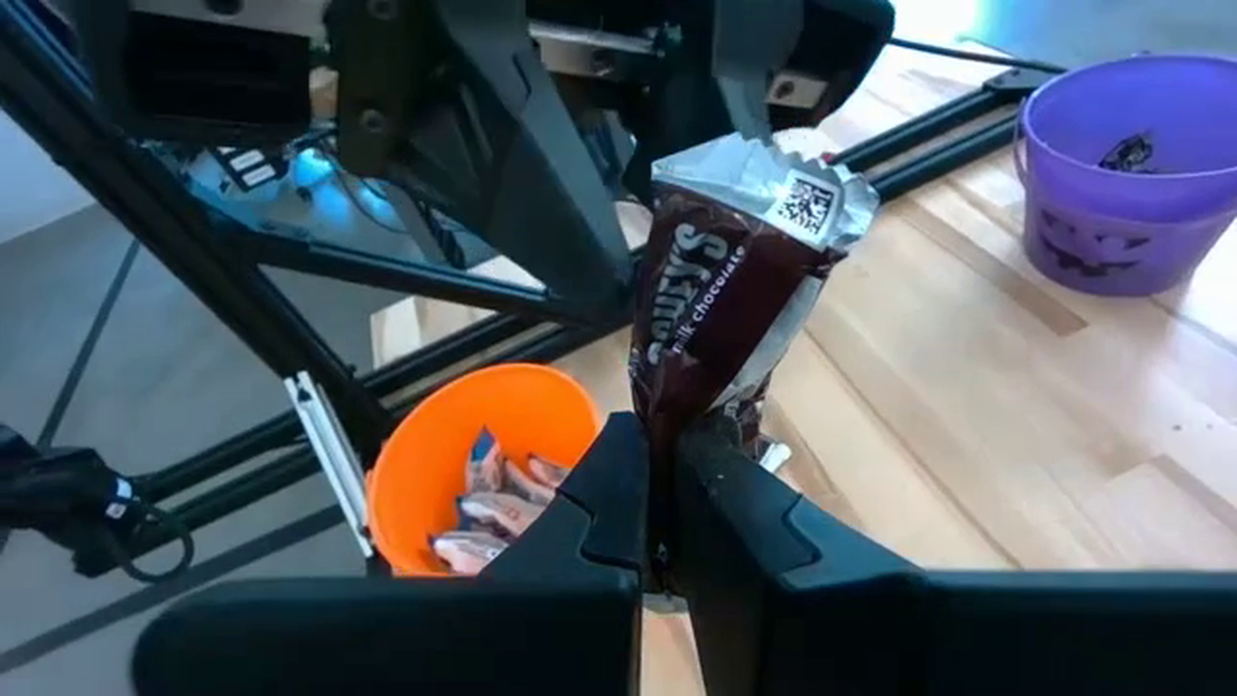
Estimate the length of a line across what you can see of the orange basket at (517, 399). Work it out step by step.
Actual span ≈ 14.6 cm
Opposite edges: (373, 540), (565, 375)
Span in the image = √((565 - 373)² + (540 - 375)²) = 253 px
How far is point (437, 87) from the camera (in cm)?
12.9
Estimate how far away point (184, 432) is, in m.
2.116
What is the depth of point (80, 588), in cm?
173.9
